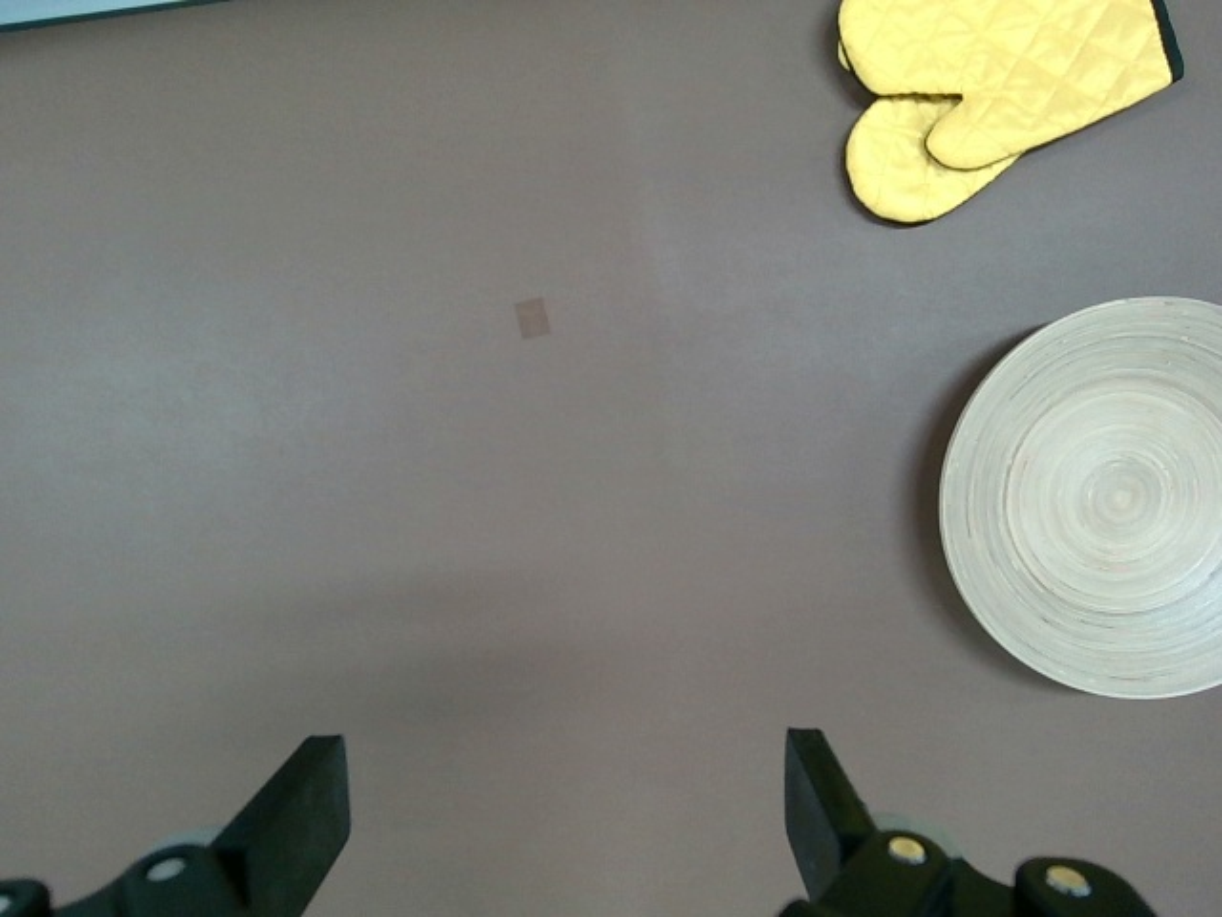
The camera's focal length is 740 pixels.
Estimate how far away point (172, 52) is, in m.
0.590
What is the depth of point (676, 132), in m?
0.577
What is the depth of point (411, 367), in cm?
59.5
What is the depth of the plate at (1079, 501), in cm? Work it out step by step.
True size ~ 28.1 cm
Edges: (1080, 312), (1080, 688)
Apparent size = 688 - 312 = 376 px
Distance from the camera = focal length * true size / apparent size = 740 * 28.1 / 376 = 55.3 cm
